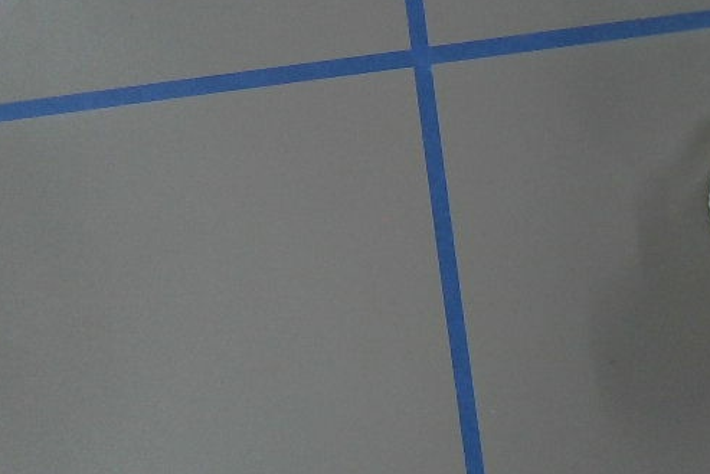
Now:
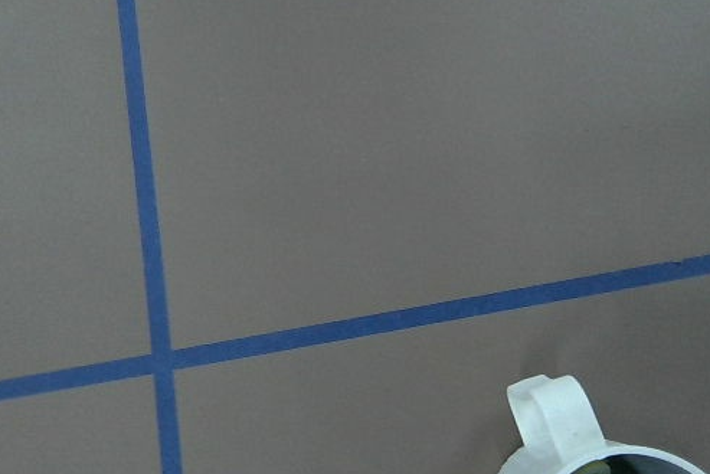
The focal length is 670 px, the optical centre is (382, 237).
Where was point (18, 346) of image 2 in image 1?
[290, 37]
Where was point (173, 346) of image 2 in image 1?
[431, 43]
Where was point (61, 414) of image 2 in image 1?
[332, 98]
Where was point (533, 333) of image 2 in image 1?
out of view
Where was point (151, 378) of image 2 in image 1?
[412, 70]
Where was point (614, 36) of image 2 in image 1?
out of view
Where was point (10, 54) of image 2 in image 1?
out of view
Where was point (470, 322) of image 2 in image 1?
[699, 33]
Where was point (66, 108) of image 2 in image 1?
out of view
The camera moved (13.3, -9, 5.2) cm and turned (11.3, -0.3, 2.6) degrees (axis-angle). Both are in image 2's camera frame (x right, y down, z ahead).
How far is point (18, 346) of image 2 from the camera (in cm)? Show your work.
Match in image 1: (290, 37)
Lens distortion: small
Without the rotation = (290, 37) rotated by (-11.3, 0.3, -2.6) degrees = (291, 179)
Parallax in x = 291 - 18 = 273 px
Pixels from centre = 291 - 382 = -91 px
Depth = (focal length * move right - pixels from centre * move ahead) / parallax = (670 * 13.3 - (-91) * 5.2) / 273 = (8911 - (-473.2)) / 273 = 9384.2 / 273 = 34.4 cm
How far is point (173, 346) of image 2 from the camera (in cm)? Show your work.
Match in image 1: (431, 43)
Lens distortion: small
Without the rotation = (431, 43) rotated by (-11.3, 0.3, -2.6) degrees = (427, 178)
Parallax in x = 427 - 173 = 254 px
Pixels from centre = 427 - 382 = 45 px
Depth = (focal length * move right - pixels from centre * move ahead) / parallax = (670 * 13.3 - 45 * 5.2) / 254 = (8911 - 234) / 254 = 8677 / 254 = 34.2 cm
